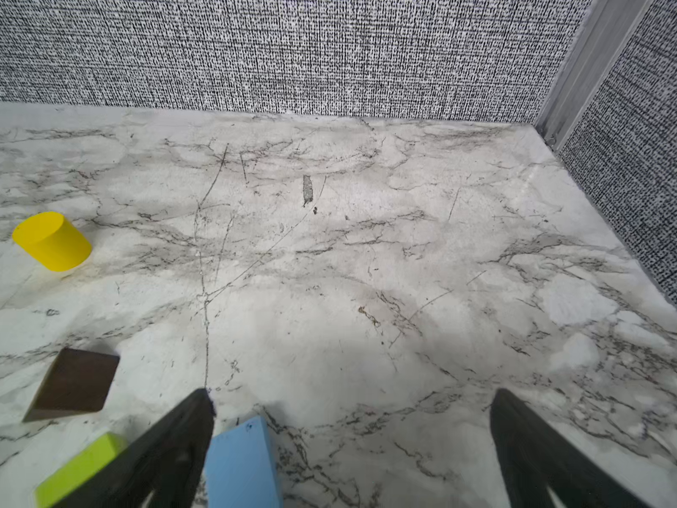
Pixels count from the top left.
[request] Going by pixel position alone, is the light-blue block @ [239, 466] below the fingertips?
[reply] yes
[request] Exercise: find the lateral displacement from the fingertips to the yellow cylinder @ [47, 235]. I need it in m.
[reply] 0.208 m to the left
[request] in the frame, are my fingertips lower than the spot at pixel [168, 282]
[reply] yes
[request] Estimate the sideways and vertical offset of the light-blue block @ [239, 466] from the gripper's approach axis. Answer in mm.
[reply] 52 mm to the left, then 60 mm down
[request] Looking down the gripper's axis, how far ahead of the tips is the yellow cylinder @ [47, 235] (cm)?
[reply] 11.7 cm
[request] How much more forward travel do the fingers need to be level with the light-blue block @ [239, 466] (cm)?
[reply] 1.4 cm
